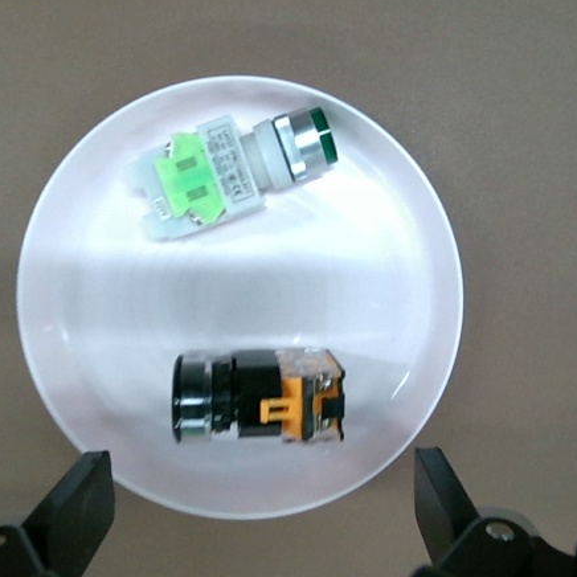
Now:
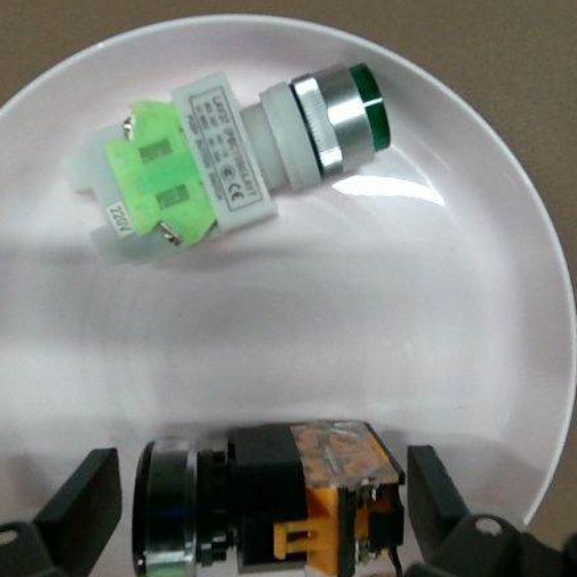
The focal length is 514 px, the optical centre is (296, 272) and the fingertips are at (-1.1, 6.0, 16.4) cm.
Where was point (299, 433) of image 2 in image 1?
[280, 353]
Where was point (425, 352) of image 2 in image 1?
[367, 302]
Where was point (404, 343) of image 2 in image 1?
[353, 295]
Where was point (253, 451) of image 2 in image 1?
[248, 360]
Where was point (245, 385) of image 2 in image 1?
[244, 323]
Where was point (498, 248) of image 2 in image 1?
[414, 230]
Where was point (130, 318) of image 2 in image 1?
[165, 276]
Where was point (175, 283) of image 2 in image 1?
[197, 252]
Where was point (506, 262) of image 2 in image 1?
[419, 240]
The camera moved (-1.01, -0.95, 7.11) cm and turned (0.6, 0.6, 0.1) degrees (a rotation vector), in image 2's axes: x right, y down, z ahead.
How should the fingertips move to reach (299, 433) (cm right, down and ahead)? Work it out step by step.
In image 1: (280, 353)
Lens distortion: small
With the camera's turn undone = (280, 353) rotated by (-0.6, -0.6, -0.1) degrees = (275, 359)
Disparity in y = 359 − 433 = -74 px
Pixels from centre = 359 − 272 = 87 px
Depth = (focal length × move down − pixels from centre × move ahead) ÷ disparity = (514 × (-0.95) − 87 × 7.11) ÷ (-74) = (-488.3 − 618.57) ÷ (-74) = -1106.87 ÷ (-74) = 15.0 cm
Right of the camera = (x − centre x) × depth ÷ focal length = (299 − 296) × 15.0 ÷ 514 = 0.1 cm
Down from the camera = (y − centre y) × depth ÷ focal length = (433 − 272) × 15.0 ÷ 514 = 4.7 cm
From the fingertips = (right, down, depth) − fingertips = (0.1, 4.7, 15.0) − (-1.1, 6.0, 16.4) = (1.2, -1.3, -1.4) cm
Between the fingers? maybe
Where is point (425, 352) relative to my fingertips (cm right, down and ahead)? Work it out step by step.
In image 1: (367, 302)
Lens distortion: small
With the camera's turn undone = (367, 302) rotated by (-0.6, -0.6, -0.1) degrees = (362, 307)
Disparity in x = 362 − 425 = -63 px
Pixels from centre = 362 − 296 = 66 px
Depth = (focal length × move right − pixels from centre × move ahead) ÷ disparity = (514 × (-1.01) − 66 × 7.11) ÷ (-63) = (-519.14 − 469.26) ÷ (-63) = -988.4 ÷ (-63) = 15.7 cm
Right of the camera = (x − centre x) × depth ÷ focal length = (425 − 296) × 15.7 ÷ 514 = 3.9 cm
Down from the camera = (y − centre y) × depth ÷ focal length = (352 − 272) × 15.7 ÷ 514 = 2.4 cm
From the fingertips = (right, down, depth) − fingertips = (3.9, 2.4, 15.7) − (-1.1, 6.0, 16.4) = (5.0, -3.6, -0.7) cm
Between the fingers? no
